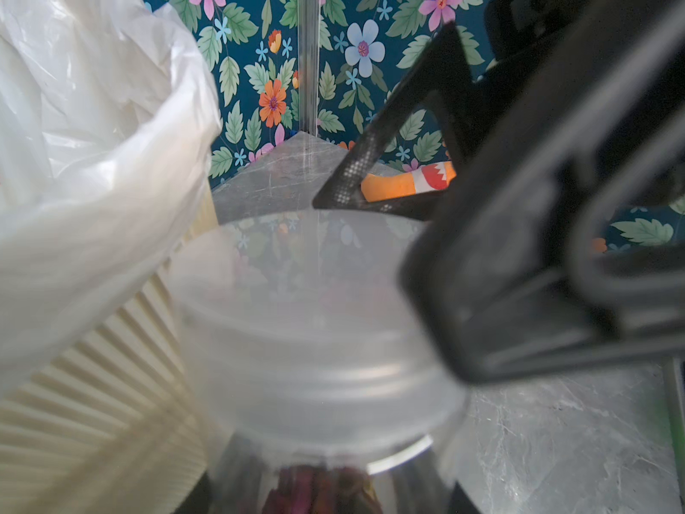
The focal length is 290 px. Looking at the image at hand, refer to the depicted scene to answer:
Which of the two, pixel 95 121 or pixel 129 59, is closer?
pixel 129 59

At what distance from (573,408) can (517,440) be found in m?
0.087

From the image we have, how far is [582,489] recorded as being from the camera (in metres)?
0.296

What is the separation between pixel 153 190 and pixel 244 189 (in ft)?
1.600

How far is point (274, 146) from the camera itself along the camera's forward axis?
65.0 centimetres

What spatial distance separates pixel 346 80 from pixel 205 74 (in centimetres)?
60.7

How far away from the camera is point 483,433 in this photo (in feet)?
1.046

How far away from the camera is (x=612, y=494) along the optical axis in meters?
0.296

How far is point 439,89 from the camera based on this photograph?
0.363 feet

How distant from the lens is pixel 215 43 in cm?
44.4

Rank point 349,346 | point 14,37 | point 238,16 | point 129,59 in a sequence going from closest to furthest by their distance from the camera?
point 349,346
point 129,59
point 14,37
point 238,16

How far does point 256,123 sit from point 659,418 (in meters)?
0.732

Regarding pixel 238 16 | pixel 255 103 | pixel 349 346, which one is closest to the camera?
pixel 349 346

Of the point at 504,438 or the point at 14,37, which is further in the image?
the point at 504,438

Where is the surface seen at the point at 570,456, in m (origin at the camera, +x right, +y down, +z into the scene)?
(0.243, 0.199, 0.313)

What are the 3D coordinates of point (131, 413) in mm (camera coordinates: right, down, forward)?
(-111, 76, 145)

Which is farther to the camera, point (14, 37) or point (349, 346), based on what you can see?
point (14, 37)

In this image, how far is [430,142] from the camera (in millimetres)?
621

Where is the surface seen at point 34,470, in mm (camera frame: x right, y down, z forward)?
(-129, 83, 113)

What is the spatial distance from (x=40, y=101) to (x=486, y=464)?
472mm

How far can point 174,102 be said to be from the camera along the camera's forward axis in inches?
2.95

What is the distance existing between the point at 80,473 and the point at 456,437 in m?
0.321

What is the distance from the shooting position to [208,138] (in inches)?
3.59
